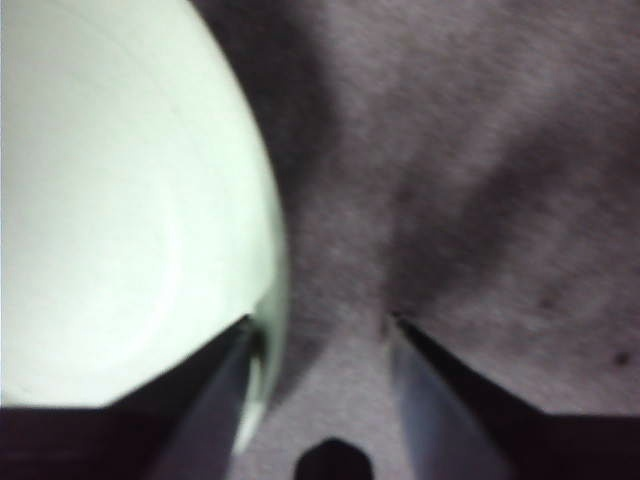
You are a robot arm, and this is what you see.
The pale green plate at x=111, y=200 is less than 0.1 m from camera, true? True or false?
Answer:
false
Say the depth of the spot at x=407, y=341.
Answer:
0.112 m
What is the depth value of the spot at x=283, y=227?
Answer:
0.141 m
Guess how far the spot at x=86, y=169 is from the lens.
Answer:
0.145 m
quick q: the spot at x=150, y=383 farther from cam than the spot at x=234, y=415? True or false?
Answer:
false
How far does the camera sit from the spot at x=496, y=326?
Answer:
0.130 m
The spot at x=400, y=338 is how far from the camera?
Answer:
0.116 m
